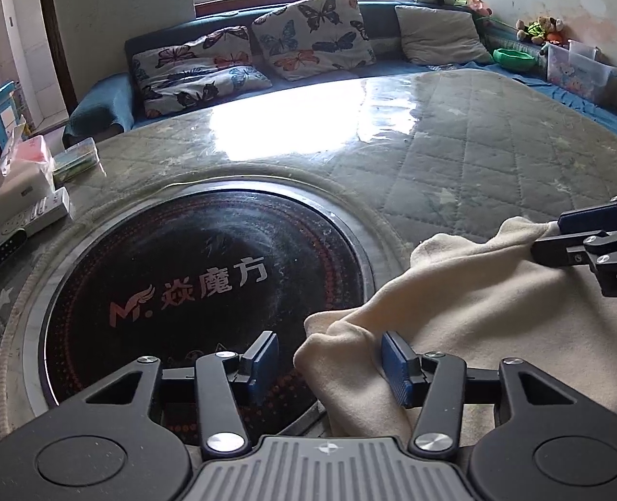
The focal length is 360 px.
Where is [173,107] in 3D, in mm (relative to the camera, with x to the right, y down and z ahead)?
(-603, -628, 1418)

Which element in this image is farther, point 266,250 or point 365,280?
point 266,250

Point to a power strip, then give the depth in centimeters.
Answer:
(42,212), 29.5 centimeters

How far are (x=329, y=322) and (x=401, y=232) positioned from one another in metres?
0.101

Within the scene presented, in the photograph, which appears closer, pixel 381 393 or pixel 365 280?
pixel 381 393

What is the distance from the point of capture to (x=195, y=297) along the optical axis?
22.5 centimetres

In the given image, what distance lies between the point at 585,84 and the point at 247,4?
208.2cm

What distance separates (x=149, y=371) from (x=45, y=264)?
0.867ft

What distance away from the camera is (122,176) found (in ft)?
1.181

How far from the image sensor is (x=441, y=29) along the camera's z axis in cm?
182.2

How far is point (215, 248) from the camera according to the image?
25.9cm

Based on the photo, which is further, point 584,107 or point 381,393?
point 584,107

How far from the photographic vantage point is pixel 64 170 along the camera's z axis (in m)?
0.374

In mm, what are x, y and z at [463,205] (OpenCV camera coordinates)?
(125, -37, 270)

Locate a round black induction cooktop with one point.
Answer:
[203,291]

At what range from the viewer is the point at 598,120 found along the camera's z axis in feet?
3.896

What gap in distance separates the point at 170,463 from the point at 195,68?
182.0 centimetres

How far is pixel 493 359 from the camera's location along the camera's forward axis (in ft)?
0.497

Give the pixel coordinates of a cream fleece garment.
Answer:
[496, 300]

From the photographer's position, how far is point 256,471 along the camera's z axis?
5.4 cm
